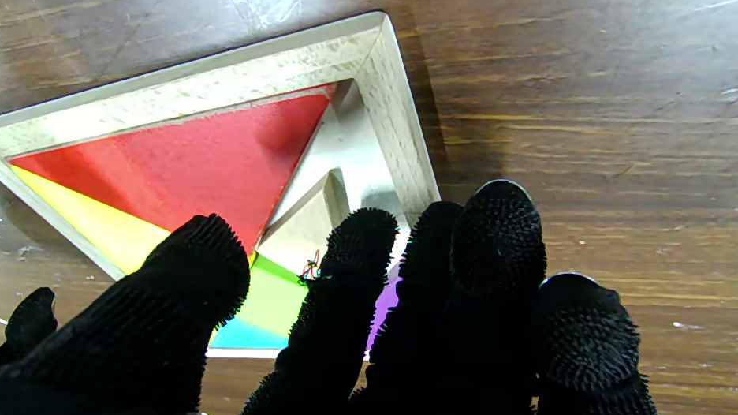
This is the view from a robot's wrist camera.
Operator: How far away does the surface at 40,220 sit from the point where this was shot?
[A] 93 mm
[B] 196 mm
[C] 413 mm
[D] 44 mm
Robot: [B]
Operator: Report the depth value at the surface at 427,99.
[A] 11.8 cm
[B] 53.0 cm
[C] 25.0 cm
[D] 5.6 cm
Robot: [A]
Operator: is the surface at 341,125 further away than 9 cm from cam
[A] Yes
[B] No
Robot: [A]
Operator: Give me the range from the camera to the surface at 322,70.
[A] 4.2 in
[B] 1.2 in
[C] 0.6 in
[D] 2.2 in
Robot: [A]
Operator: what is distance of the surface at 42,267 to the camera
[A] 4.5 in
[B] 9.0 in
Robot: [B]
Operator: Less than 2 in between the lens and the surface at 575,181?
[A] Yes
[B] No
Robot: [B]
